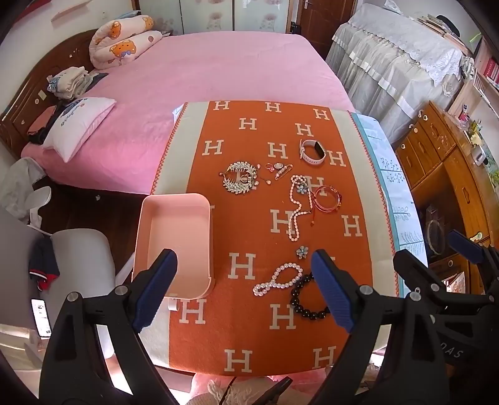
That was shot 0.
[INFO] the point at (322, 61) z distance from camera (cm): 101.6
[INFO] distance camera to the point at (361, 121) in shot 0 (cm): 50.5
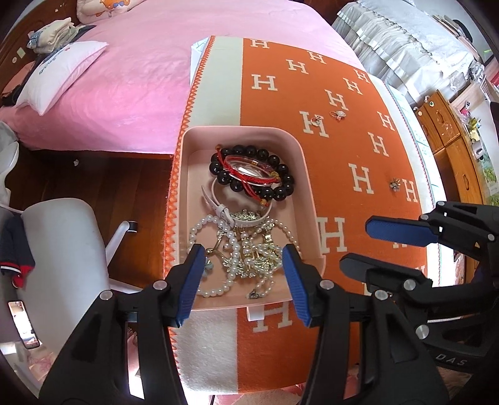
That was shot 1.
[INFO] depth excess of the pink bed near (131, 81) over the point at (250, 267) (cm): 24.4
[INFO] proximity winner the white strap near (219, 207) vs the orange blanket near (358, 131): white strap
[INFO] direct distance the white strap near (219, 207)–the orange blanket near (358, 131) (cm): 28.7
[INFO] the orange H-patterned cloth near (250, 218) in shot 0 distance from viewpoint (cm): 34.6
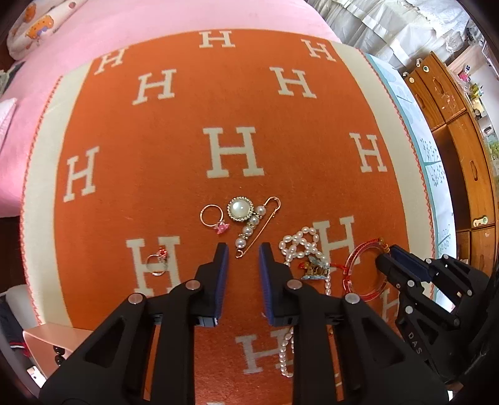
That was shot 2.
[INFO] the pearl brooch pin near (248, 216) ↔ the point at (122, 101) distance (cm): 17.1
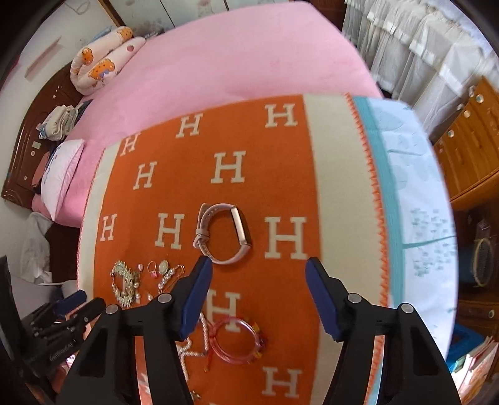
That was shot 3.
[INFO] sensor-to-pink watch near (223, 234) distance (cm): 20.4
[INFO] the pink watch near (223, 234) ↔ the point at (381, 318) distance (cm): 17.0
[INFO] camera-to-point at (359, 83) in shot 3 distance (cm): 39.0
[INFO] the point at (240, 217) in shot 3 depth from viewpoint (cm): 19.8
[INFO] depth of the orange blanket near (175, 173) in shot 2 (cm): 14.1
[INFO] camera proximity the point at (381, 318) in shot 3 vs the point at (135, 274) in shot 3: point at (381, 318) in shot 3
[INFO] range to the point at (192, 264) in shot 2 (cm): 12.9
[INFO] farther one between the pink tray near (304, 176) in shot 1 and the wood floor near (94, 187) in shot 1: wood floor
